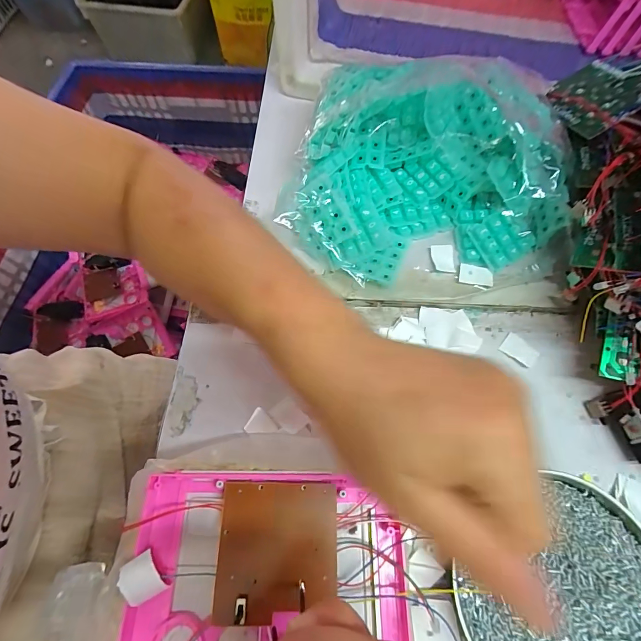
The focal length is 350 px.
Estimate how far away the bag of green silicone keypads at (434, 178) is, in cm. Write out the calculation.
Edges: (274, 221), (568, 219)
Real size ≈ 27.1 cm
Size in the image = √((568 − 274)² + (221 − 219)²) = 294 px
Distance from the camera = focal length × real size ÷ size in the image = 350 × 27.1 ÷ 294 = 32.3 cm
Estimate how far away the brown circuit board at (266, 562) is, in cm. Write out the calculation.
Edges: (268, 481), (268, 625)
Real size ≈ 8.8 cm
Size in the image = 625 − 481 = 144 px
Distance from the camera = focal length × real size ÷ size in the image = 350 × 8.8 ÷ 144 = 21.4 cm
